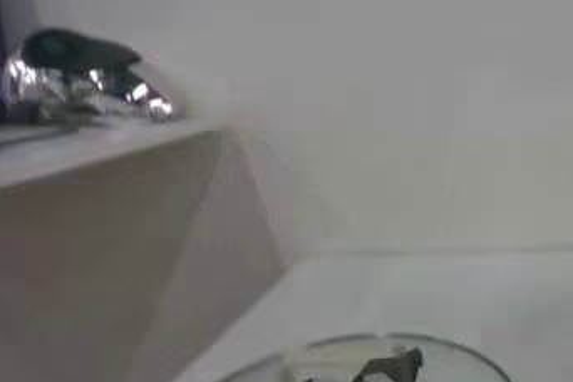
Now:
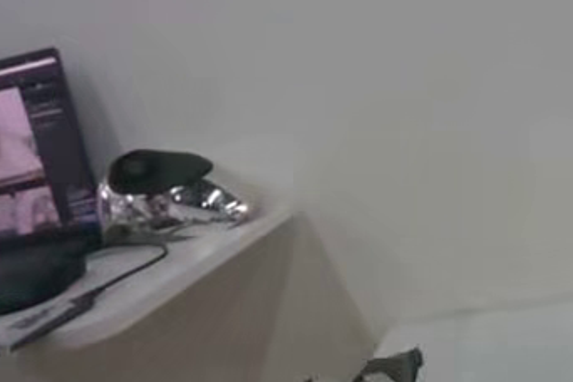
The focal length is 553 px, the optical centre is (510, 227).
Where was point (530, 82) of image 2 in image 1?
[476, 35]
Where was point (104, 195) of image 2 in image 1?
[14, 70]
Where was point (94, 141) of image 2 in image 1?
[11, 15]
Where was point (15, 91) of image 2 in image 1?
out of view
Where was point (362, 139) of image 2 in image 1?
[303, 63]
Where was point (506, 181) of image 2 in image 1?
[440, 128]
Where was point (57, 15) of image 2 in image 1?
out of view
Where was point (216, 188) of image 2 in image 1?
[142, 82]
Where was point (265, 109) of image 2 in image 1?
[207, 14]
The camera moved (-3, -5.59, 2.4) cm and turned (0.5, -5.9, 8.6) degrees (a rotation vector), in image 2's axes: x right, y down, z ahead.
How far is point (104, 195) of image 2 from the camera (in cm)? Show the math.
Match in image 1: (14, 70)
Lens distortion: too large to triangulate
Depth by eye ≈ 66.1 cm
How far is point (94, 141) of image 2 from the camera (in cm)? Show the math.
Match in image 1: (11, 15)
Lens distortion: too large to triangulate
Depth by eye ≈ 72.7 cm
